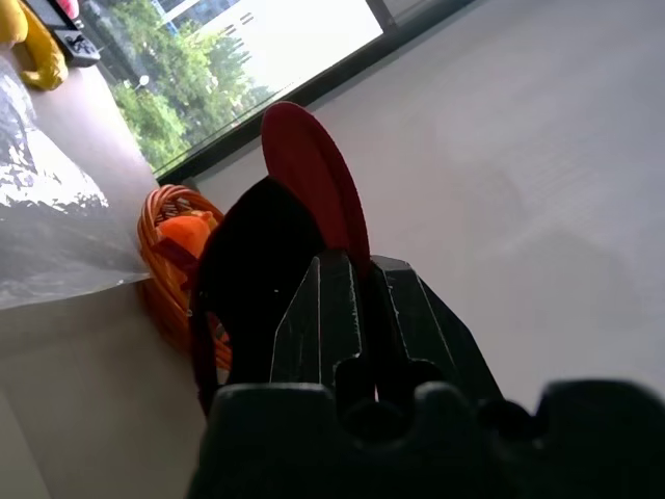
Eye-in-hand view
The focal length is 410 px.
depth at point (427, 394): 6.1 cm
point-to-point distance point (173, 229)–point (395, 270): 34.8 cm
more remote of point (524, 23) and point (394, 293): Point (524, 23)
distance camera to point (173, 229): 39.2 cm
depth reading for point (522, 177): 66.1 cm
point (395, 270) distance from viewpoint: 8.5 cm
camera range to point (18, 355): 27.6 cm
